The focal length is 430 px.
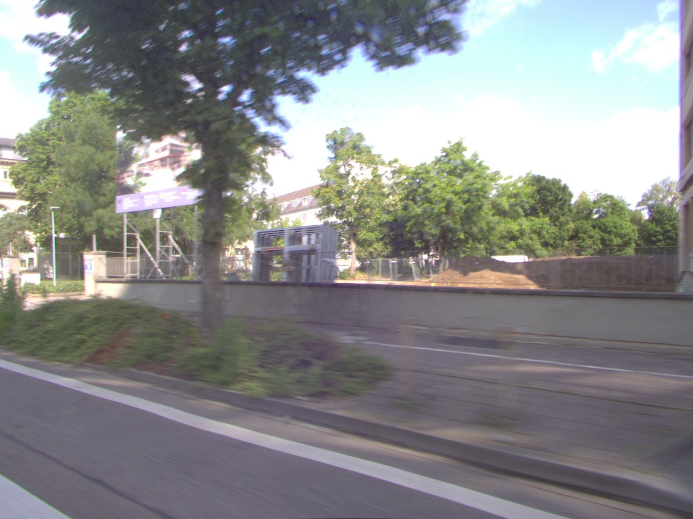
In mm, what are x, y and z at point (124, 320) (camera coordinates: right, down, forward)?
(-4181, 1102, 8043)

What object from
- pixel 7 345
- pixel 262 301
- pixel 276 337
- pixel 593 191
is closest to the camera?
pixel 276 337

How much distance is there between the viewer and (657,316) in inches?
271

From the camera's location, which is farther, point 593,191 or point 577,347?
point 593,191

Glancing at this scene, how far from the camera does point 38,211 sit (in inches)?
1381

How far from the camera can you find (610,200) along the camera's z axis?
73177 millimetres

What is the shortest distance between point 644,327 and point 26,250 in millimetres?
40423

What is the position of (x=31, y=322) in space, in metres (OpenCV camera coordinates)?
(-6.51, 1.27, 8.81)

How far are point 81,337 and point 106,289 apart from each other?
894 cm

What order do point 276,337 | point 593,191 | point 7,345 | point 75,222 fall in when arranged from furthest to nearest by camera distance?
point 593,191 > point 75,222 > point 7,345 > point 276,337

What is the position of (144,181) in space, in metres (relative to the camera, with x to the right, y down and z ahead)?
(-7.30, -2.69, 15.47)

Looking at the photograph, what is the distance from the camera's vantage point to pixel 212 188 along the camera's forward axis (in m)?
7.36

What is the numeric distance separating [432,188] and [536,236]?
3552 centimetres

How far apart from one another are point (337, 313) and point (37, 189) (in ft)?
109

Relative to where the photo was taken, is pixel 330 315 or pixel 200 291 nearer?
pixel 200 291

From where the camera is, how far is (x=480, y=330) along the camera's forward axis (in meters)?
8.40

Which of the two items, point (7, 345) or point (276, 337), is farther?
point (7, 345)

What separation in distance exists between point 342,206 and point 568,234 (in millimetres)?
43016

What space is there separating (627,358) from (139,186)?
1562cm

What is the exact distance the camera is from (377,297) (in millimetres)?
9684

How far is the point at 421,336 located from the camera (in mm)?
8786

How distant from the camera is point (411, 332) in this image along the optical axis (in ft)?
30.2

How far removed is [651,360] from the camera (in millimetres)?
6554
